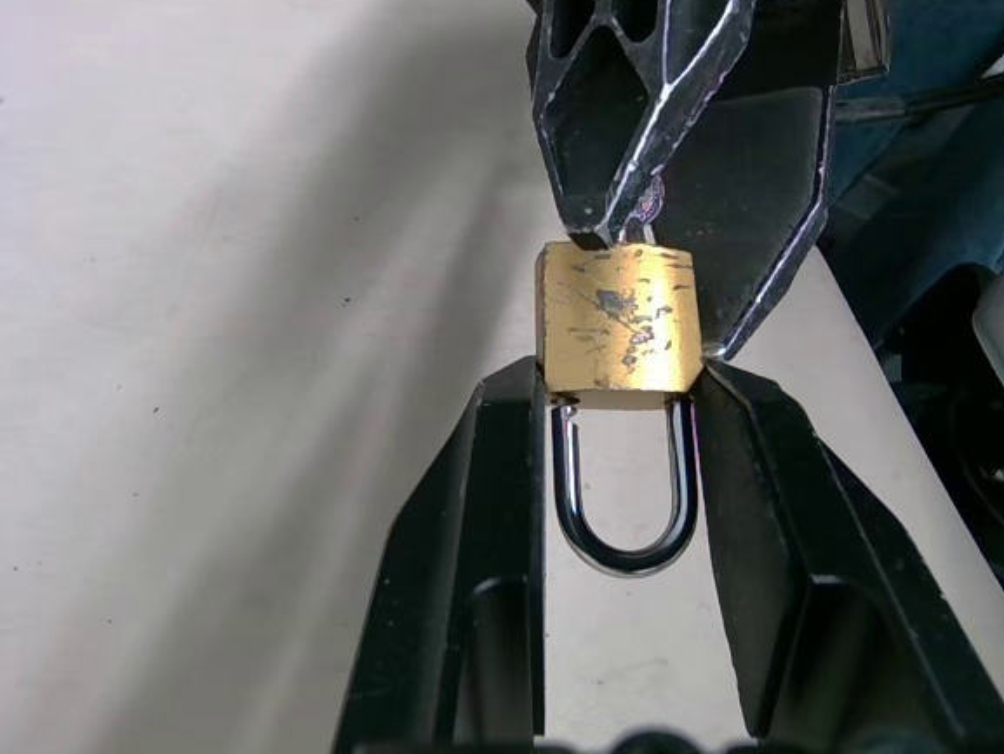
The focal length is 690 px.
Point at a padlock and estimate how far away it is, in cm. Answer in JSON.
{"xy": [616, 309], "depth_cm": 8.9}
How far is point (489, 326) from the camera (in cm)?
20.4
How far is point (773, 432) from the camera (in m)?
0.075
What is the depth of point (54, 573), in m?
0.129
